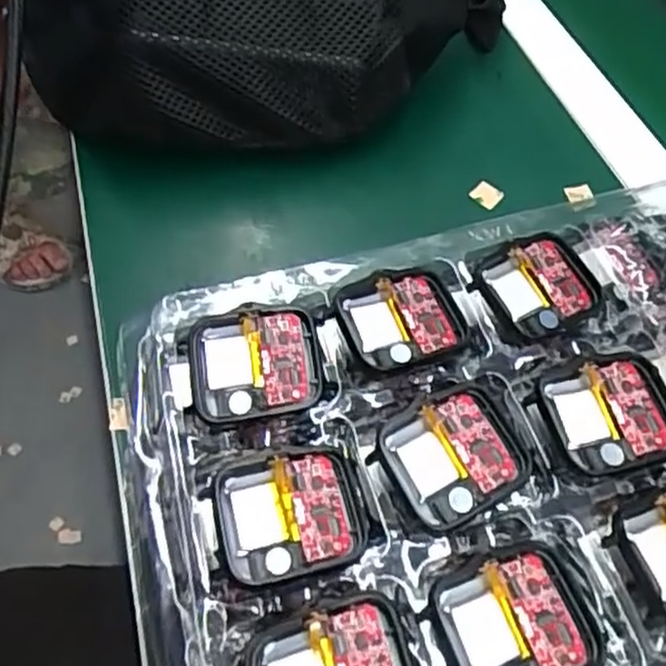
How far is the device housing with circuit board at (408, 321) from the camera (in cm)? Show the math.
Edges: (349, 340), (451, 297)
Real size ≈ 3.9 cm
Size in the image = √((451 - 349)² + (340 - 297)²) = 111 px
Focal length ≈ 710 px
Distance = focal length × real size / size in the image = 710 × 3.9 / 111 = 24.9 cm
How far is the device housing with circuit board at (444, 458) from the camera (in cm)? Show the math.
Edges: (414, 404), (483, 512)
Real size ≈ 4.0 cm
Size in the image = √((483 - 414)² + (512 - 404)²) = 128 px
Distance = focal length × real size / size in the image = 710 × 4.0 / 128 = 22.2 cm
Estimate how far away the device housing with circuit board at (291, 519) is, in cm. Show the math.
Edges: (220, 545), (361, 506)
Real size ≈ 4.4 cm
Size in the image = √((361 - 220)² + (545 - 506)²) = 146 px
Distance = focal length × real size / size in the image = 710 × 4.4 / 146 = 21.4 cm
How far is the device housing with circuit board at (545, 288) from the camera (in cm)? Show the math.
Edges: (500, 330), (596, 279)
Real size ≈ 4.0 cm
Size in the image = √((596 - 500)² + (330 - 279)²) = 109 px
Distance = focal length × real size / size in the image = 710 × 4.0 / 109 = 26.1 cm
